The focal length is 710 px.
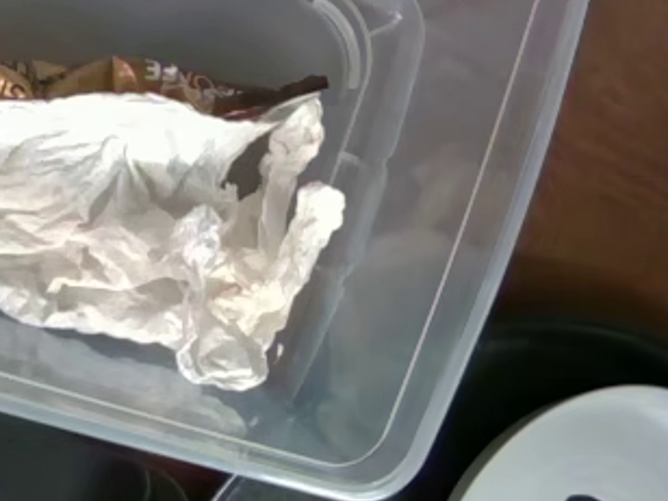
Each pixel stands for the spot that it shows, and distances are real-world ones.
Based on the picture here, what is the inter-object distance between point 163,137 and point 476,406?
18.8cm

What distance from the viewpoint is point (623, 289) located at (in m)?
0.361

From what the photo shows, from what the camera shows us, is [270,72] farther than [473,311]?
Yes

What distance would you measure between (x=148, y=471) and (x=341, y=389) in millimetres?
90

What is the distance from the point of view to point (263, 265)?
253mm

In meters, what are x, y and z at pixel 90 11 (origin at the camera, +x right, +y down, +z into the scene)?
(-0.092, -0.090, 0.259)

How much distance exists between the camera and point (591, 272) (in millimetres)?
354

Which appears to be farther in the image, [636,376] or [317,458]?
[636,376]

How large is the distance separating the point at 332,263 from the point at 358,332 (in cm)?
4.5

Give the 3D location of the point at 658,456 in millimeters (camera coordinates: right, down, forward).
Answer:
(155, 101, 364)

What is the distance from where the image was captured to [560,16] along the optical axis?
0.689 feet

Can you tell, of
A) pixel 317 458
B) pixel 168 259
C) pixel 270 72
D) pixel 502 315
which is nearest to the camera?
pixel 317 458

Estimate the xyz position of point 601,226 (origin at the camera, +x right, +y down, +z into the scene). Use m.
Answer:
(0.123, -0.011, 0.356)

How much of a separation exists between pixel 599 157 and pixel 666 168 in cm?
3.9

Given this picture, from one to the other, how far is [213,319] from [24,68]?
0.107m

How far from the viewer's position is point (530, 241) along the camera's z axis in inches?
13.42

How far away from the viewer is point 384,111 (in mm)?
297

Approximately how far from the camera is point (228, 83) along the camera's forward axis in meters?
0.278

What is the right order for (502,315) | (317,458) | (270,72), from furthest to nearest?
(502,315), (270,72), (317,458)

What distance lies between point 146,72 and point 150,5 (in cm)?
5.0

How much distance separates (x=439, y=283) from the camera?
21.4 cm

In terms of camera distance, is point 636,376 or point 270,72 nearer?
point 270,72

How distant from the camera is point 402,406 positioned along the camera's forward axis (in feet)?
0.676
